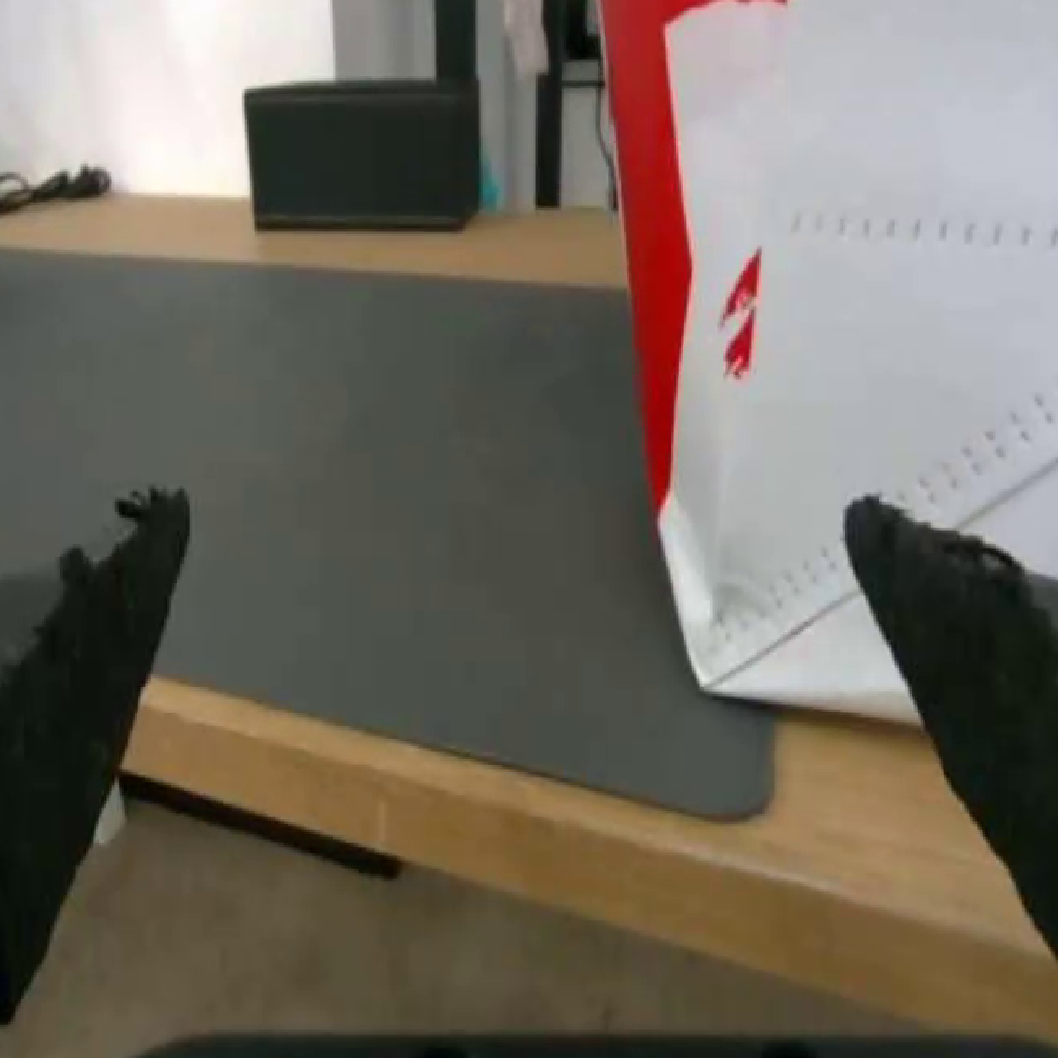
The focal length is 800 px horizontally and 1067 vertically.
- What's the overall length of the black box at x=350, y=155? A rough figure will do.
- 21cm
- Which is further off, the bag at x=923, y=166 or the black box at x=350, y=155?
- the black box
